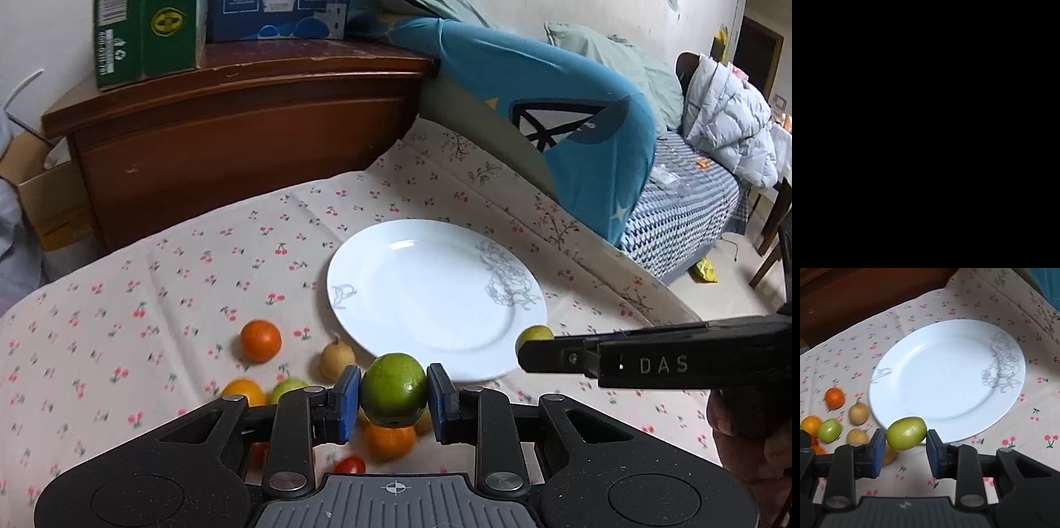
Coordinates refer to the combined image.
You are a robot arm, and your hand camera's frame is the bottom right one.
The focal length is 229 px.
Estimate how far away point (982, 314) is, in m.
0.354
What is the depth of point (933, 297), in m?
0.435
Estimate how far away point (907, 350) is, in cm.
34.9
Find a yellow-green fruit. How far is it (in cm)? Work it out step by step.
Location: (906, 432)
Endpoints: (901, 418), (911, 448)
Apparent size = √((911 - 901)² + (448 - 418)²) = 32 px
Actual size ≈ 2.1 cm
Distance = focal length · actual size / apparent size = 229 · 2.1 / 32 = 15.0 cm
